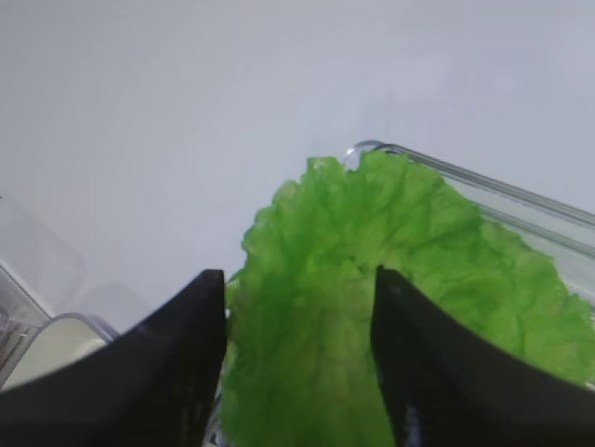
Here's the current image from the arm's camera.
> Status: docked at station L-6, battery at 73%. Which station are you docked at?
I'm docked at station L-6.
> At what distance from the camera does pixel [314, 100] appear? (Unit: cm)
28.4 cm.
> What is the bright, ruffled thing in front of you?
A lettuce leaf
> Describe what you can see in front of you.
A frilly green leaf of lettuce fills much of the lower right, with two dark, blurry gripper fingers in front of it. Behind it is a plain, pale surface with the edge of a clear or shiny rim showing. At the lower left there is part of a white, rounded object.
